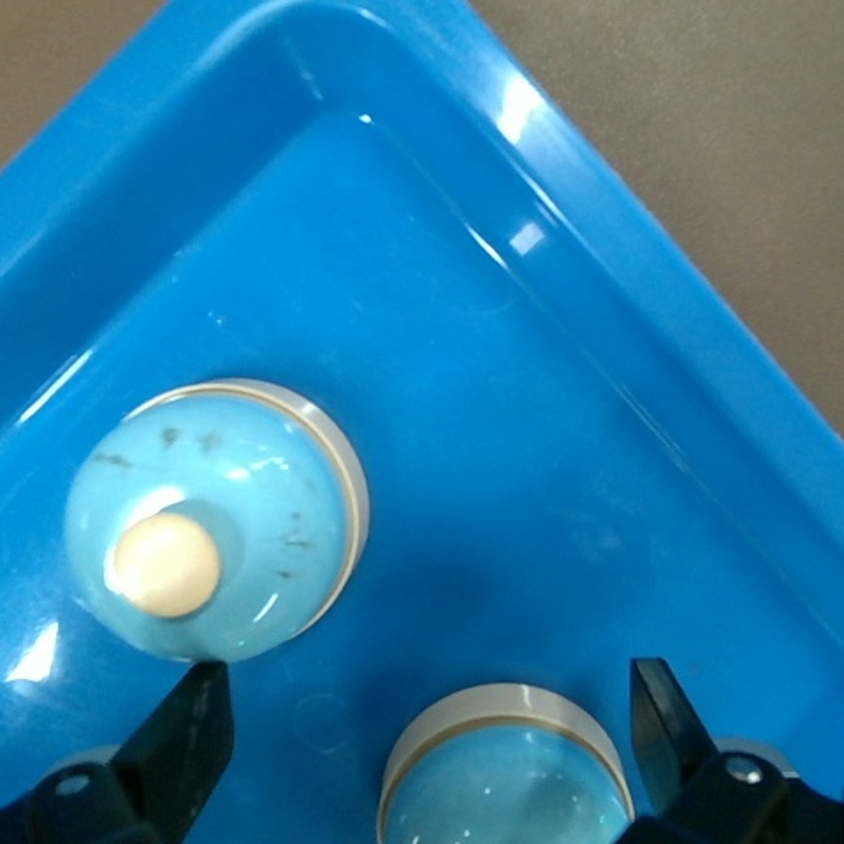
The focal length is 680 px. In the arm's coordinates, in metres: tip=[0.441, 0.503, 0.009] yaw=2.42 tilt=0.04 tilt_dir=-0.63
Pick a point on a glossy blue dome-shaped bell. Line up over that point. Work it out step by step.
Glossy blue dome-shaped bell: pixel (218, 517)
Spot straight below the gripper: (433, 655)
Offset right in the image ≈ -0.037 m
Offset up in the image ≈ 0.046 m
Image right, in the arm's axes = (cos(yaw), sin(yaw)) = (cos(2.42), sin(2.42)) = (-0.751, 0.661)
Image up, in the arm's axes = (-sin(yaw), cos(yaw)) = (-0.661, -0.751)
Move = offset right * image right + offset up * image up = -0.037 * (-0.751, 0.661) + 0.046 * (-0.661, -0.751) = (-0.003, -0.059) m
New position = tip + move = (0.441, 0.503) + (-0.003, -0.059) = (0.438, 0.444) m
Length of the move = sqrt((-0.003)^2 + (-0.059)^2) = 0.059 m
Lined up before moving (within 0.02 m)? 0.059 >= 0.02, so no
